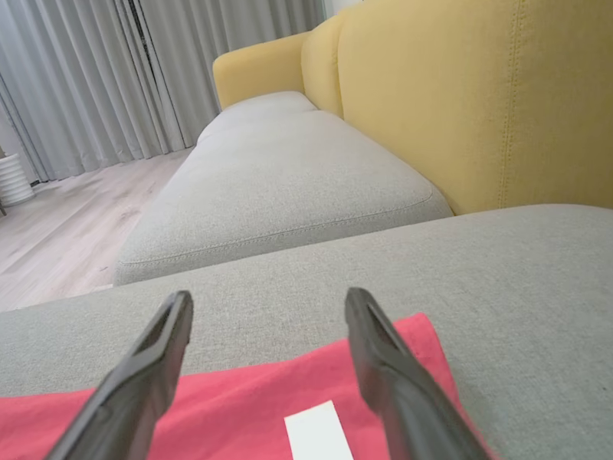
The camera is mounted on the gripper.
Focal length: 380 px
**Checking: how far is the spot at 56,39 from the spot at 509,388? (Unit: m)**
4.020 m

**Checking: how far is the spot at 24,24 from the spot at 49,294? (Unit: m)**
3.020 m

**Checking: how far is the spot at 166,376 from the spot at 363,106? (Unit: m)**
1.182 m

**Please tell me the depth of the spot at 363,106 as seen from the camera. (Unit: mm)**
1177 mm

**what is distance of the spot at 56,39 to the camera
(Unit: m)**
3.097 m

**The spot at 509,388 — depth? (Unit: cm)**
20.5 cm

